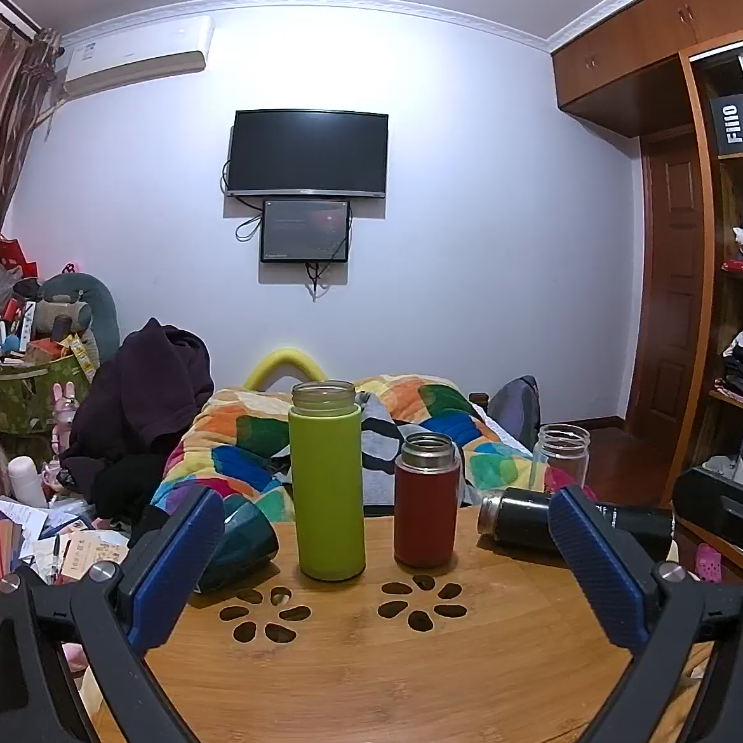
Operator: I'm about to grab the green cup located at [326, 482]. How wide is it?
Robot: approximately 6 centimetres
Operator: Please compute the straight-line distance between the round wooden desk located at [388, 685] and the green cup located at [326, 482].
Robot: approximately 17 centimetres
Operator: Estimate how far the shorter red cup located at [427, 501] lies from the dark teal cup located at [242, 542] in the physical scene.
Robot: approximately 17 centimetres
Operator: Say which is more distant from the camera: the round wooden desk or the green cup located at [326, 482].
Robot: the green cup
